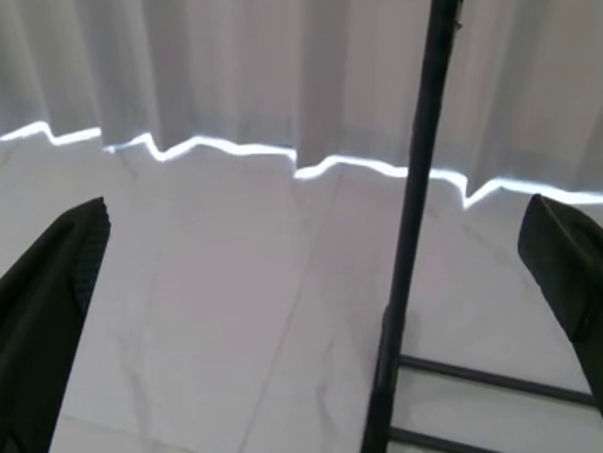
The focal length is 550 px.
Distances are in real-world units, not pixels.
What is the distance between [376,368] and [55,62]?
44.22 inches

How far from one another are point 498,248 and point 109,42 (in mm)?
1033

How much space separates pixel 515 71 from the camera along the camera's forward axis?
3.902ft

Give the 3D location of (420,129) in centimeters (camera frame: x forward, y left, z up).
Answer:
(56.1, -12.0, 9.8)

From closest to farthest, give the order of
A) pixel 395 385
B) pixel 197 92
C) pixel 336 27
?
pixel 395 385
pixel 336 27
pixel 197 92

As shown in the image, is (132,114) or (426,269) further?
(132,114)

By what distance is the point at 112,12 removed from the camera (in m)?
1.281

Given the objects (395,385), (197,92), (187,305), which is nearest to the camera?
(395,385)

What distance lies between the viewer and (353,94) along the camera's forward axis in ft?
4.389

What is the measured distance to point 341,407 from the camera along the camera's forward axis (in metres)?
0.886

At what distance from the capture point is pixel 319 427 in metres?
0.859

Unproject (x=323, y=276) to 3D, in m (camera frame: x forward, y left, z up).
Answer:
(1.120, -0.044, -0.102)

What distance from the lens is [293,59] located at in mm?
1247

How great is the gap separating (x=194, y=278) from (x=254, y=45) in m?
0.579

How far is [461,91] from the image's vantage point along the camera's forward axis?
1248 millimetres

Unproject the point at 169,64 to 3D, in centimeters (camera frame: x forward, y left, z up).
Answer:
(134.7, 32.9, 40.5)

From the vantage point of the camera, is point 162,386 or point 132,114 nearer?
point 162,386

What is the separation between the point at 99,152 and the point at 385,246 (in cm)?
79.9

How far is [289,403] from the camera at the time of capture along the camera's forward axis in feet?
2.915

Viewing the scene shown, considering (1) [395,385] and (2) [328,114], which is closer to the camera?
(1) [395,385]

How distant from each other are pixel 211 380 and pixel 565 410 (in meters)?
0.577

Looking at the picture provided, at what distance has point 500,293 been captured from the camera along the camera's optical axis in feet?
3.609

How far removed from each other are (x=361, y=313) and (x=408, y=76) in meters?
0.564
